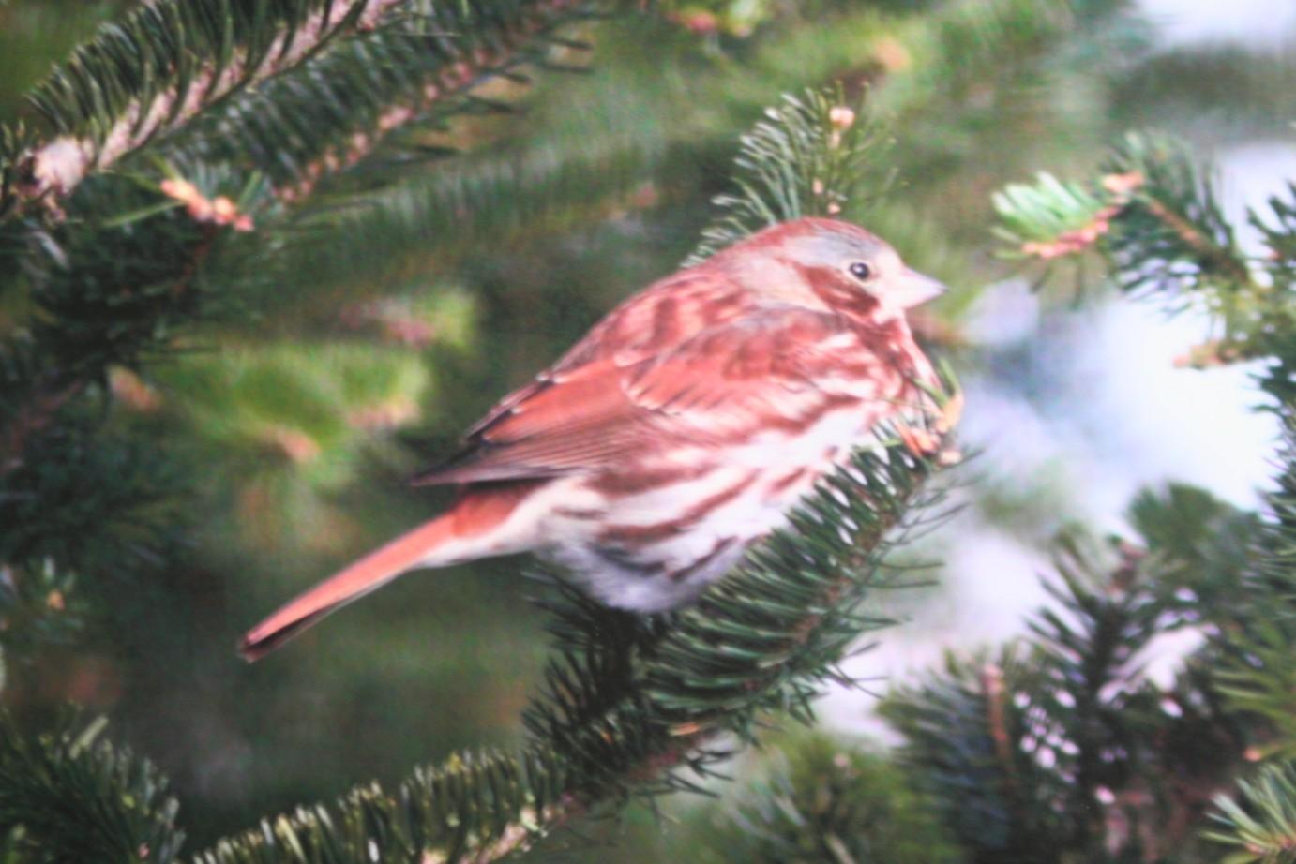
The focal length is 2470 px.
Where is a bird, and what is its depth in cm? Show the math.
Location: (675, 425)
Edge pixels: (245, 658), (935, 280)
Span in pixels = √((935 - 245)² + (658 - 280)²) = 787 px
Physical span ≈ 16.2 cm
Distance = focal length · physical span / span in pixels = 2470 · 16.2 / 787 = 50.8 cm
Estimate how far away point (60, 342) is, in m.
0.48
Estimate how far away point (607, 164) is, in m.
0.54
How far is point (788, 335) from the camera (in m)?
0.52
